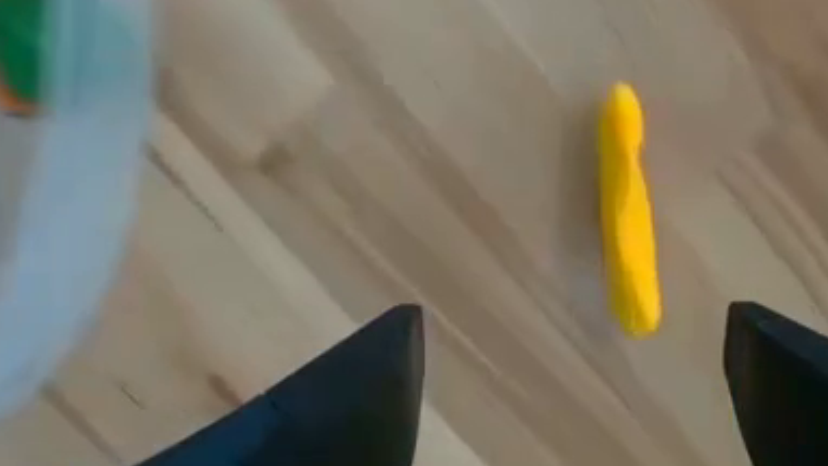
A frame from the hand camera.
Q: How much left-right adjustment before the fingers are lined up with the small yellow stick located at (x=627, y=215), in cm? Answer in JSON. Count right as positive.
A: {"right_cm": 1.9}
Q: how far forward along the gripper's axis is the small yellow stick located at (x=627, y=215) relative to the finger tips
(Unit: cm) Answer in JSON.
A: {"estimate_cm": 7.8}
